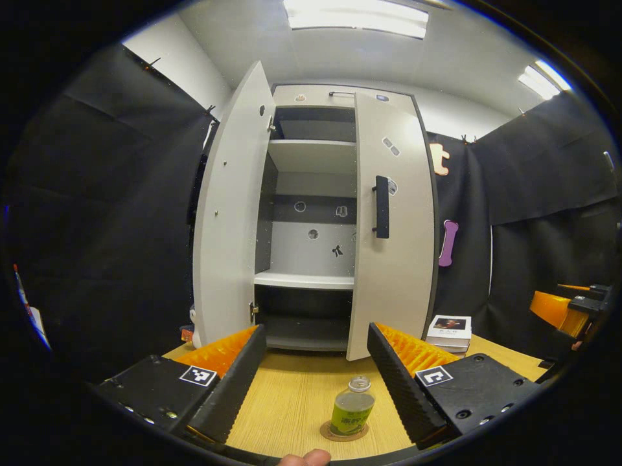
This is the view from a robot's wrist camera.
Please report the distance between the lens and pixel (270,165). roughly 63.4cm
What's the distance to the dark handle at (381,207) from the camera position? roughly 38.6cm
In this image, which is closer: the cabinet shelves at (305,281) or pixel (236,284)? pixel (236,284)
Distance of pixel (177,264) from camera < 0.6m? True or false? false
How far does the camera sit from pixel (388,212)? roughly 39.2cm
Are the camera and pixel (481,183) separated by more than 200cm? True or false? false
